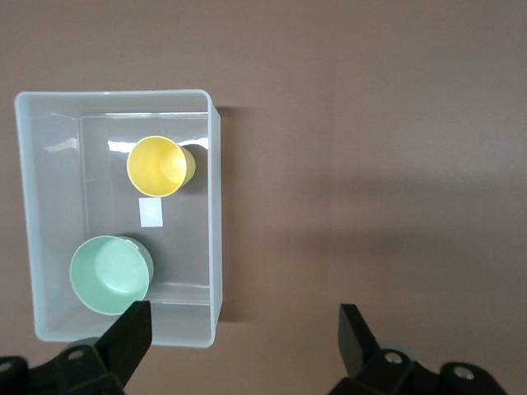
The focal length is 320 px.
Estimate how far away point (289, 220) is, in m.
0.484
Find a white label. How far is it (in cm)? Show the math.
Pixel: (151, 213)
Endpoints: (140, 213), (161, 211)
Size in the image = √((161 − 140)² + (213 − 211)²) = 21 px
True size ≈ 3.4 cm
Distance = focal length × true size ÷ size in the image = 320 × 3.4 ÷ 21 = 51.8 cm
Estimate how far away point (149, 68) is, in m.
0.468
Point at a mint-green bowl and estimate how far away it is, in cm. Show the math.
Pixel: (112, 267)
Endpoints: (70, 275), (152, 275)
Size in the image = 152 − 70 = 82 px
True size ≈ 12.5 cm
Distance = focal length × true size ÷ size in the image = 320 × 12.5 ÷ 82 = 48.8 cm
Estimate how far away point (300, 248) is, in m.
0.488
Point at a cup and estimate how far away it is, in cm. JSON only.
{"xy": [160, 166], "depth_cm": 47.8}
